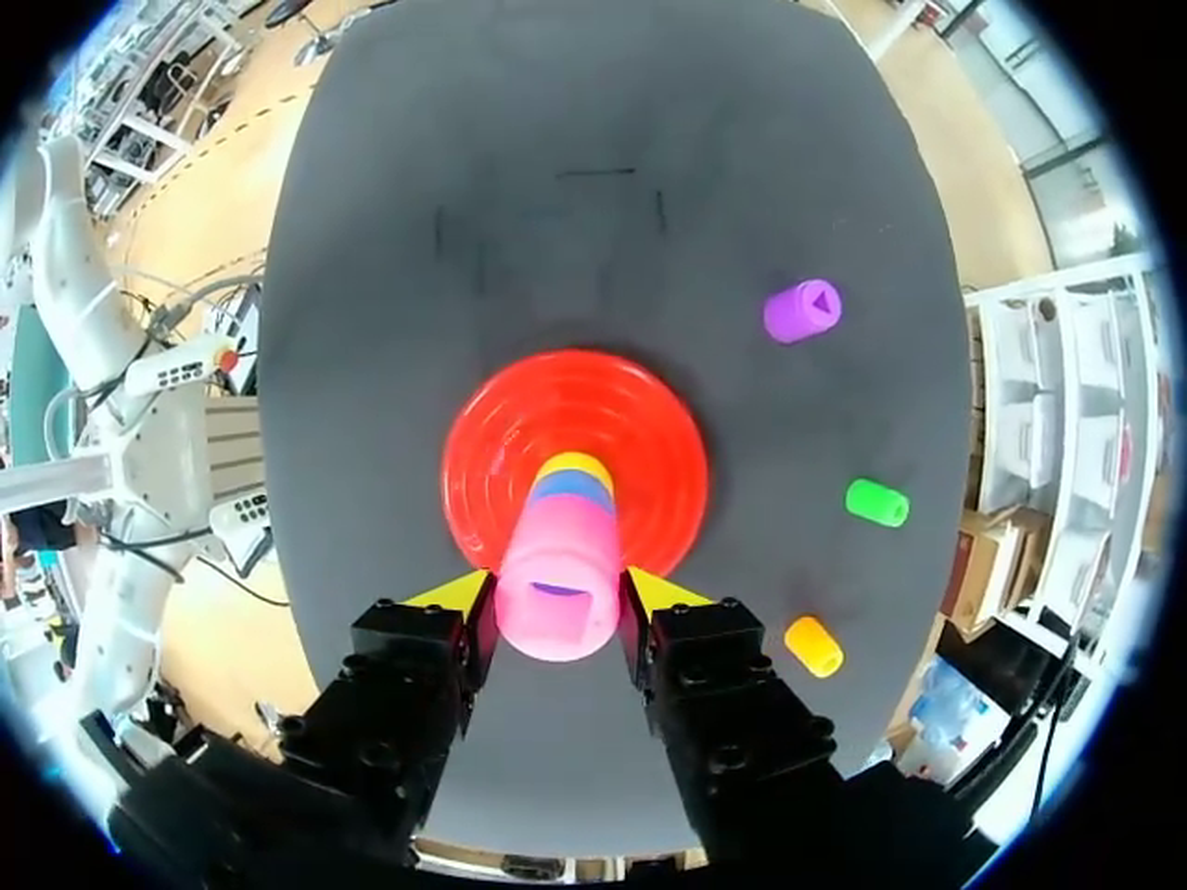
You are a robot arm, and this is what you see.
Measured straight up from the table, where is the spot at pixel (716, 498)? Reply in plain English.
Its height is 0.0 cm.

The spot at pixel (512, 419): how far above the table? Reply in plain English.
Its height is 2.4 cm.

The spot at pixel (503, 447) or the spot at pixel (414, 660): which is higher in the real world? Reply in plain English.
The spot at pixel (414, 660) is higher.

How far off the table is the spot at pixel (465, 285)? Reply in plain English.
It's 0.0 cm up.

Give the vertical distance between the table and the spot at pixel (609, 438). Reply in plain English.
It's 2.4 cm up.

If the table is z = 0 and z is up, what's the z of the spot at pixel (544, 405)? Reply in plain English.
Its height is 2.4 cm.

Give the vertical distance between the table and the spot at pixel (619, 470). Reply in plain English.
It's 2.4 cm up.

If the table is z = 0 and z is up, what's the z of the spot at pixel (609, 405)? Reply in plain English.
Its height is 2.4 cm.

